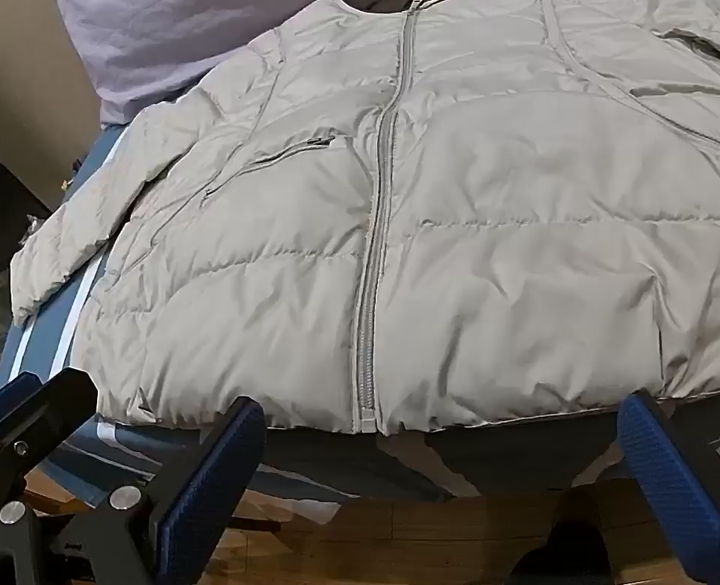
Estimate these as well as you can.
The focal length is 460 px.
Prompt: Depth of the surface at [317, 567] from the viewer? No need to be exact. Tell me briefly.
Response: Roughly 0.84 meters.

Prompt: The surface at [561, 231] from the surface at [317, 567], distance? No need to be exact. Tell me briefly.
Response: roughly 0.89 meters

Prompt: What's the camera depth reading for the surface at [360, 16]? No need to be exact. Tell me briefly.
Response: Estimated at 0.48 meters.

Prompt: i need the depth for the surface at [258, 202]
No need to be exact. Tell me briefly.
Response: It's roughly 0.30 meters from the lens.

Prompt: Estimate how far from the lens the surface at [484, 279] is. No need to be exact. Tell me briefly.
Response: Its depth is about 0.21 meters.

